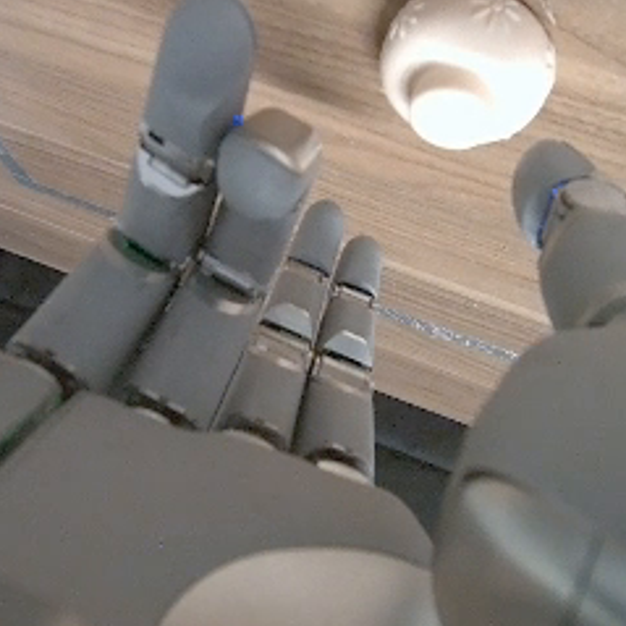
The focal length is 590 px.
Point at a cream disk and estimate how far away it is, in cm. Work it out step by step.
Position in the image: (472, 64)
Endpoints: (384, 86), (551, 45)
Apparent span = sqrt((551 - 384)**2 + (86 - 45)**2) = 172 px
Real span ~ 4.7 cm
Distance from the camera = focal length * real span / apparent span = 590 * 4.7 / 172 = 16.1 cm
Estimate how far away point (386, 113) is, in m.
0.222
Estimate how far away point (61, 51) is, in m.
0.262
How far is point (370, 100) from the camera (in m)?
0.218
